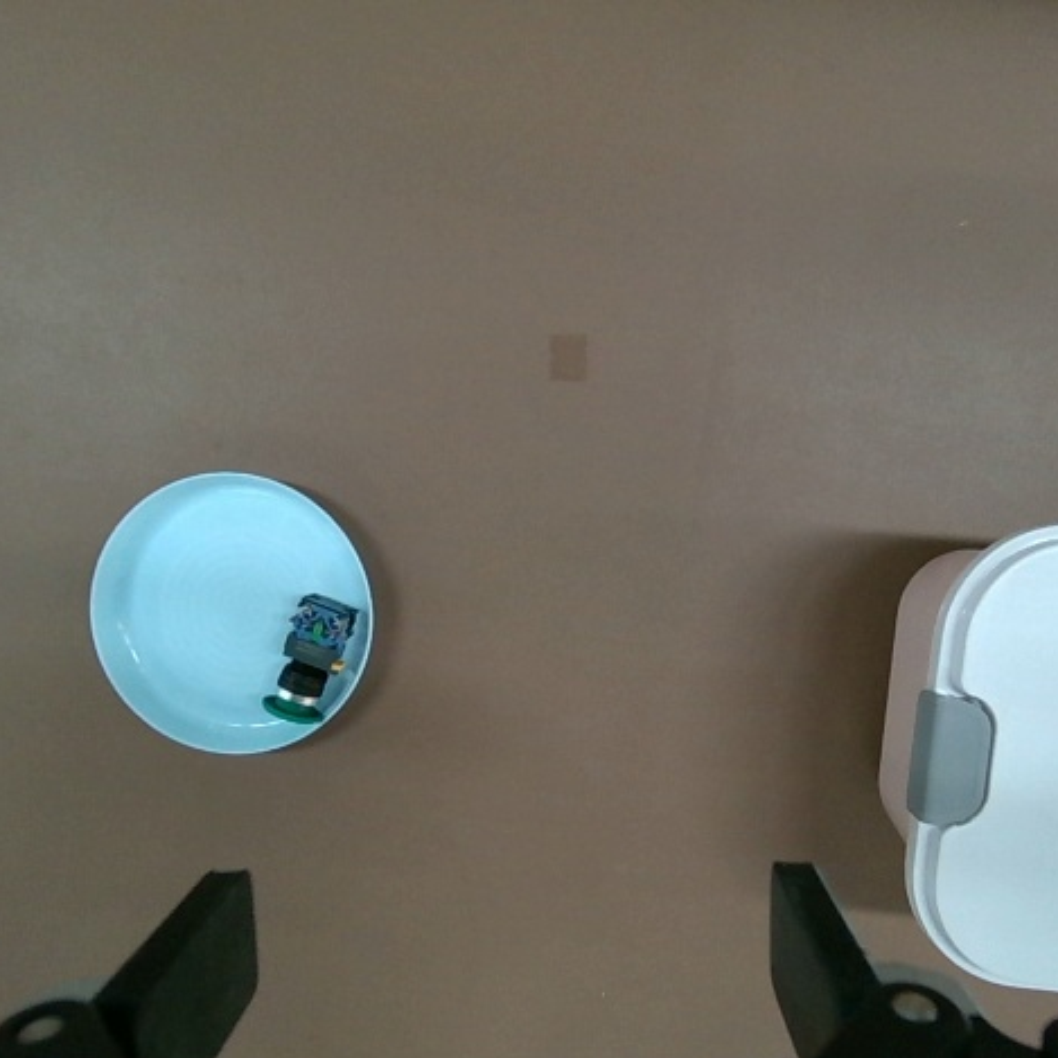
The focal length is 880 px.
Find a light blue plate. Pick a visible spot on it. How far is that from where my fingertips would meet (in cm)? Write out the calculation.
Where the fingertips would meet: at (518, 881), depth: about 16.4 cm
Light blue plate: at (208, 565), depth: about 57.9 cm
Forward = object depth - fingertip depth = 57.9 - 16.4 = 41.5 cm
Right of the fingertips: about -23.2 cm
Down from the fingertips: about -5.3 cm
Straight-line distance = sqrt(forward^2 + right^2 + down^2) = sqrt(41.5^2 + (-23.2)^2 + (-5.3)^2) = 47.8 cm
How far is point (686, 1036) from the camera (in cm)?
60.3
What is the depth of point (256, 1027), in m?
0.609
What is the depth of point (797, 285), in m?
0.559
